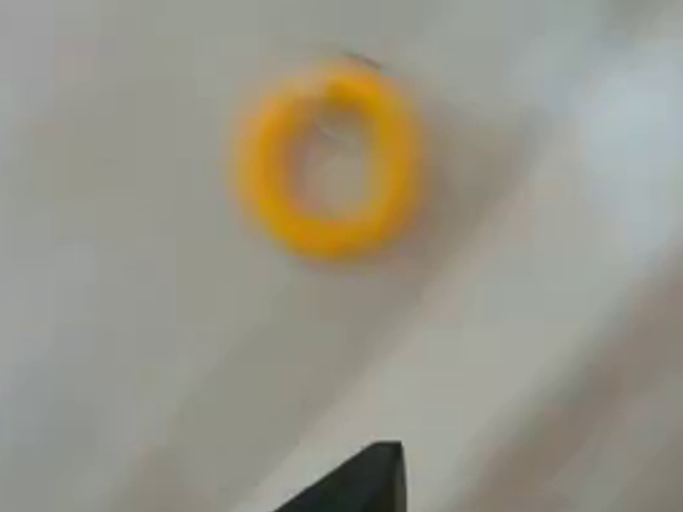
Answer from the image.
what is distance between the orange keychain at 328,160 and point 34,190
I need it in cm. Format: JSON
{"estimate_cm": 8.7}
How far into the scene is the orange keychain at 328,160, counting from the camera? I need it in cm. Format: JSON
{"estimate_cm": 26.5}
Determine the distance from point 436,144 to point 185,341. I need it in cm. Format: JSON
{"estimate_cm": 10.1}
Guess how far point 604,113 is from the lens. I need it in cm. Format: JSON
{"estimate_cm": 25.9}
